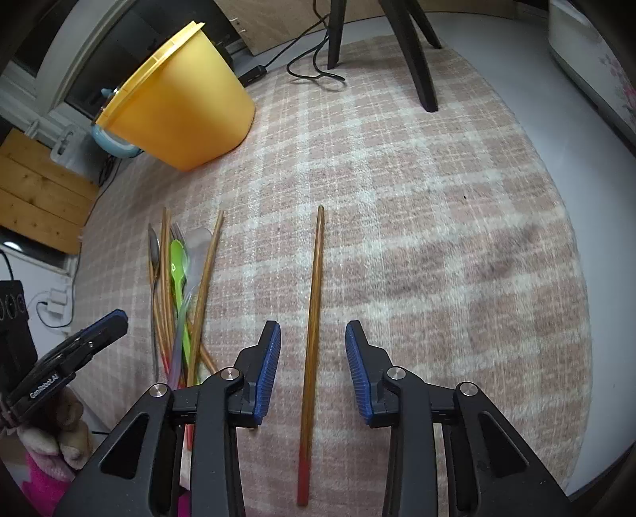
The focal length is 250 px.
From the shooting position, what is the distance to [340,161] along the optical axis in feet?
0.592

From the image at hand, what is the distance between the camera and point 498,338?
10.7 cm

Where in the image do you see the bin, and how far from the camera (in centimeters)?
[179,107], 16.9 centimeters

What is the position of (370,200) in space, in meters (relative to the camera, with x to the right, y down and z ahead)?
(0.039, -0.044, 0.162)

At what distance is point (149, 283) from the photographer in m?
0.241

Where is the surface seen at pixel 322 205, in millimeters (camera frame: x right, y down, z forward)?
(6, -44, 176)

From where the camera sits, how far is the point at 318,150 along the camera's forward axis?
0.632 feet

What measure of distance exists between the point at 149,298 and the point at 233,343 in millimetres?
143

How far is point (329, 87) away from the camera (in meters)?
0.215

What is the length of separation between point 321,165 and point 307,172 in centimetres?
1.3

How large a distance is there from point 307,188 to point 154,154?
200 millimetres

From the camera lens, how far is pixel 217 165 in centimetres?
24.5

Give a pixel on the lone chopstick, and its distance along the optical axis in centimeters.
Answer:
(314, 318), 15.2 centimeters

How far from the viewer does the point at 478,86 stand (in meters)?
0.142

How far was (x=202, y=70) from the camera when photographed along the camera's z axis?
0.506 feet

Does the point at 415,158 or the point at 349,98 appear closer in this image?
the point at 415,158

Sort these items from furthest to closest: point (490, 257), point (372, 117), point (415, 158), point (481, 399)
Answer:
point (372, 117), point (415, 158), point (490, 257), point (481, 399)

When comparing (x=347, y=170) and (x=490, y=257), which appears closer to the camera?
(x=490, y=257)

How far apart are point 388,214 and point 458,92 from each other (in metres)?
0.149
